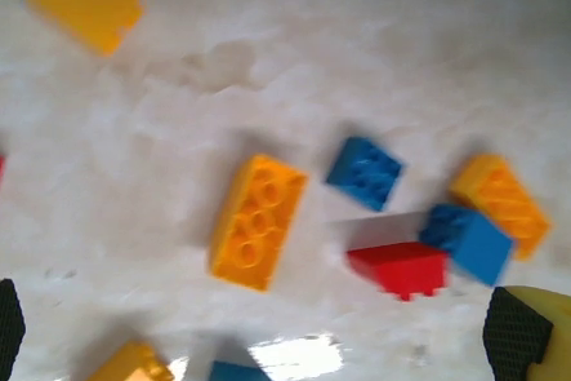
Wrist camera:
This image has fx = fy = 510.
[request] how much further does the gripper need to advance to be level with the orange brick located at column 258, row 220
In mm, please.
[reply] 141
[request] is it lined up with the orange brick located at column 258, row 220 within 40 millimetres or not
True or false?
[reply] false
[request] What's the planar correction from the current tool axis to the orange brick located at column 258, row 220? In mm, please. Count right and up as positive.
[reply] 3, -86
